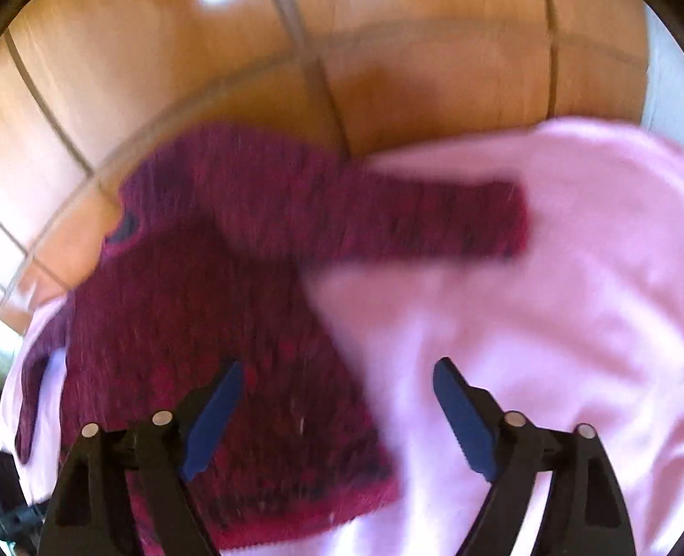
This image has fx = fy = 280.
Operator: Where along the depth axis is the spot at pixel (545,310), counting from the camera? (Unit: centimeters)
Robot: 18.1
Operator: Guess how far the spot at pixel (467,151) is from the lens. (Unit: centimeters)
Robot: 32.6
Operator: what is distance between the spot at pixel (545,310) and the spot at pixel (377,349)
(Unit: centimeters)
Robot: 14.2
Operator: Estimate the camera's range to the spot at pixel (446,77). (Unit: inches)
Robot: 11.4
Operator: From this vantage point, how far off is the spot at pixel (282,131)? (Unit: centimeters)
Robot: 34.5
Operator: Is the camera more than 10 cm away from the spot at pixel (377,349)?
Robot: yes
